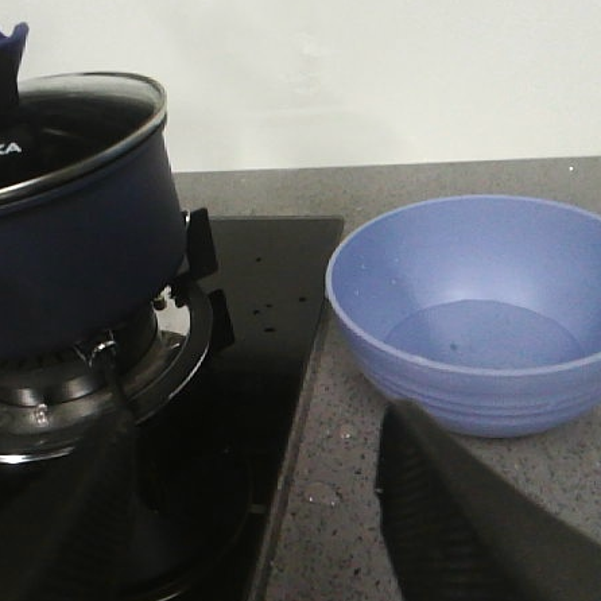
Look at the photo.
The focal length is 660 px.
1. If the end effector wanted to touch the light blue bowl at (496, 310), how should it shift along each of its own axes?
right by 13.8 cm; down by 8.2 cm; forward by 24.7 cm
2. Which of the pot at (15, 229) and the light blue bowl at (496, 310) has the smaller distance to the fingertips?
the pot
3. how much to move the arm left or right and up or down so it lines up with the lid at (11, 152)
left by 10.8 cm; up by 1.8 cm
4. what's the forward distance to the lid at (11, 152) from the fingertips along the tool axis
19.6 cm
